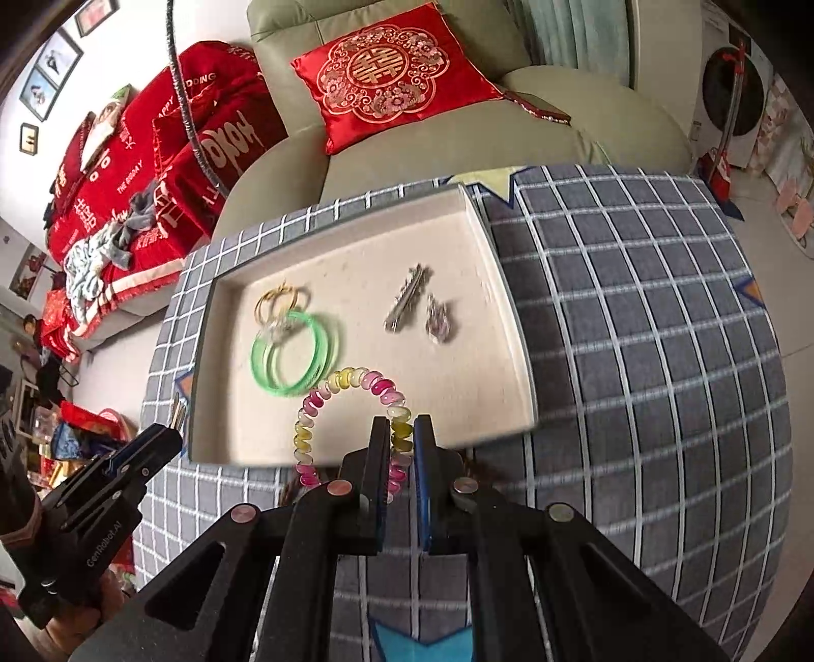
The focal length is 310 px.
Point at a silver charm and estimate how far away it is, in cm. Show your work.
Location: (436, 327)
Edges: (436, 343), (440, 303)
Span in the image = sqrt((440 - 436)**2 + (343 - 303)**2) = 40 px
Real span ~ 3.2 cm
Distance from the camera = focal length * real span / span in the image = 310 * 3.2 / 40 = 24.8 cm
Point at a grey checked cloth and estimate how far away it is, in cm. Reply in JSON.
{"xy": [620, 338], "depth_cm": 18.7}
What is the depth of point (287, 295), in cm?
30.0
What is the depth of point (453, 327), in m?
0.231
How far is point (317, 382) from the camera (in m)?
0.250
